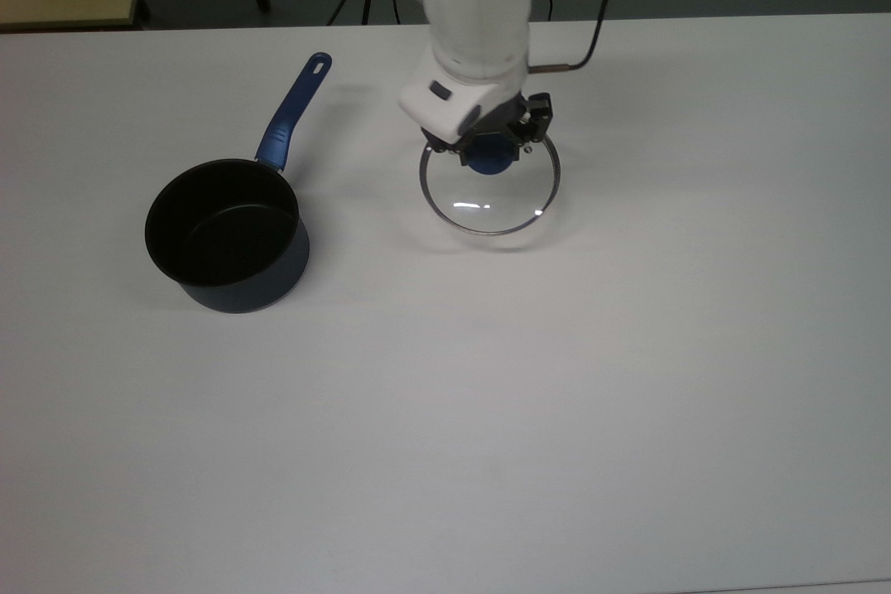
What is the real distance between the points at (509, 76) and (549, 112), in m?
0.128
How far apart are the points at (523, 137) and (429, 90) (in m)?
0.188
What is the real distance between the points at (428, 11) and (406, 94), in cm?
8.8
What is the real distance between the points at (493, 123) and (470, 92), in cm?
8.3
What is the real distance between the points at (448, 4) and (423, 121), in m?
0.124
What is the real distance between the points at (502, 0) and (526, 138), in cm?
27.7
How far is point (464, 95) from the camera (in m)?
0.650
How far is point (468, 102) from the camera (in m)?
0.650
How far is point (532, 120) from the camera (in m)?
0.821
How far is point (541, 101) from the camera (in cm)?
77.7
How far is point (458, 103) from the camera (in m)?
0.651
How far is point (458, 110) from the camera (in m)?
0.650
